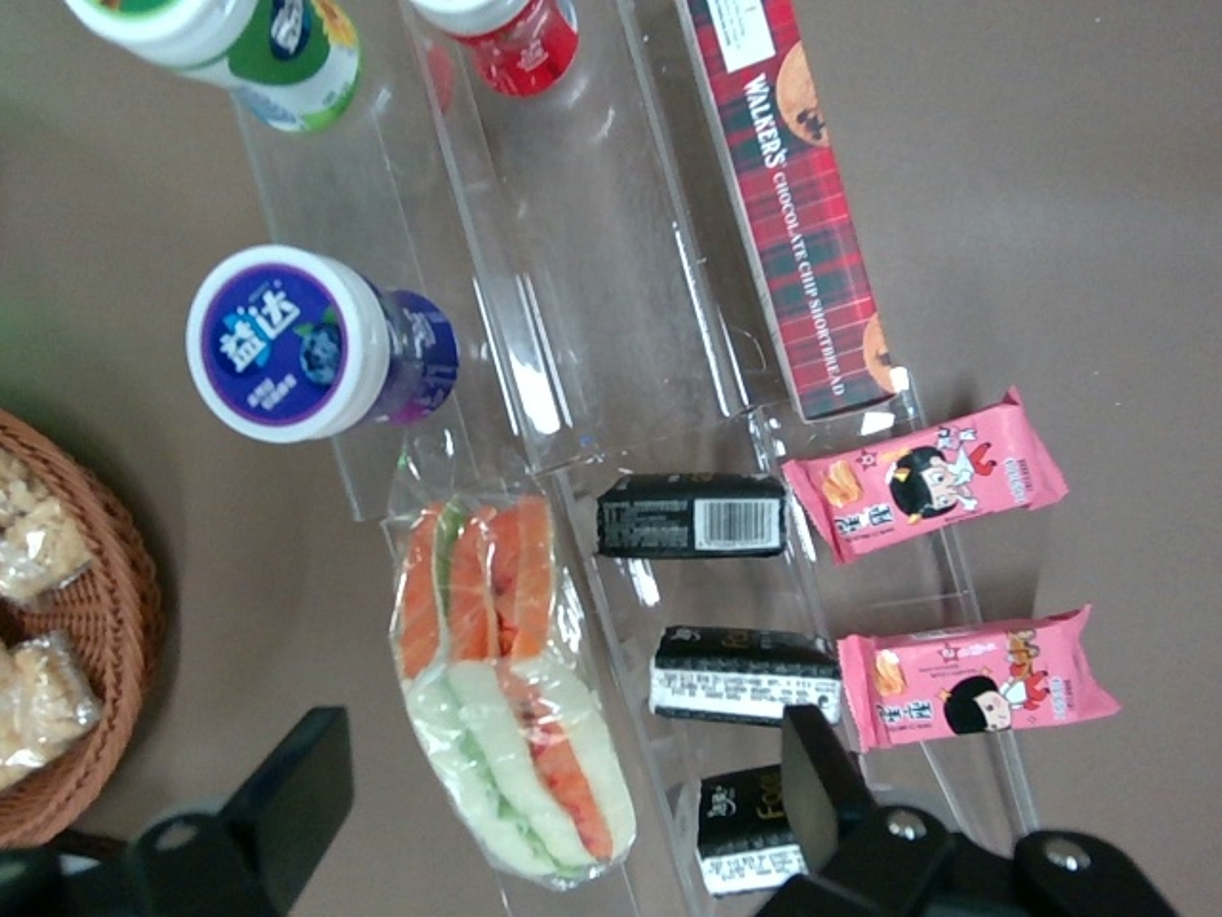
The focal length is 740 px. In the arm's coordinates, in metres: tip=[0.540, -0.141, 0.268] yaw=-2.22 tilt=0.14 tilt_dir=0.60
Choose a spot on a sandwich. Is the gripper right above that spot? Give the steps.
Sandwich: at (501, 690)
Going straight down, the gripper lands at: (670, 511)
Gap right in the picture ~ -0.026 m
Gap up in the picture ~ -0.009 m
Picture right, in the arm's axes = (cos(yaw), sin(yaw)) = (cos(-2.22), sin(-2.22)) = (-0.605, -0.797)
Picture up, in the arm's axes = (-sin(yaw), cos(yaw)) = (0.797, -0.605)
Move = gap right * picture right + gap up * picture up = -0.026 * (-0.605, -0.797) + (-0.009) * (0.797, -0.605) = (0.009, 0.026) m
Target = tip + move = (0.540, -0.141) + (0.009, 0.026) = (0.549, -0.115) m
Distance to move = sqrt(0.009**2 + 0.026**2) = 0.028 m
Lined up (within 0.02 m)? 0.028 >= 0.02, so no
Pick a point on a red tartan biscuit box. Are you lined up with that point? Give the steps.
Red tartan biscuit box: at (793, 211)
Going straight down, the gripper lands at: (670, 511)
Gap right in the picture ~ 0.061 m
Gap up in the picture ~ 0.140 m
Picture right, in the arm's axes = (cos(yaw), sin(yaw)) = (cos(-2.22), sin(-2.22)) = (-0.605, -0.797)
Picture up, in the arm's axes = (-sin(yaw), cos(yaw)) = (0.797, -0.605)
Move = gap right * picture right + gap up * picture up = 0.061 * (-0.605, -0.797) + 0.140 * (0.797, -0.605) = (0.075, -0.133) m
Target = tip + move = (0.540, -0.141) + (0.075, -0.133) = (0.615, -0.274) m
Distance to move = sqrt(0.075**2 + (-0.133)**2) = 0.153 m
Lined up (within 0.02 m)? 0.153 >= 0.02, so no
